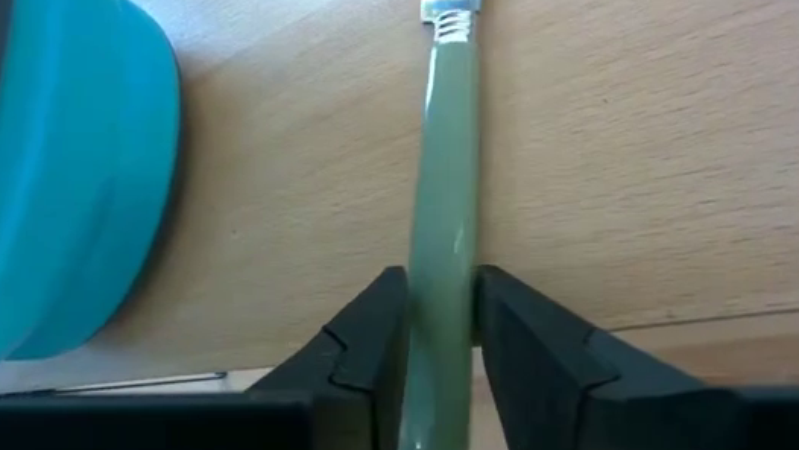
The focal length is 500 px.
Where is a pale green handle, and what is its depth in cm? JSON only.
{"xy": [433, 444], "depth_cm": 9.4}
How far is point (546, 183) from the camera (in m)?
0.10
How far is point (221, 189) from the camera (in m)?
0.16
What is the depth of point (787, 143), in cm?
8.4
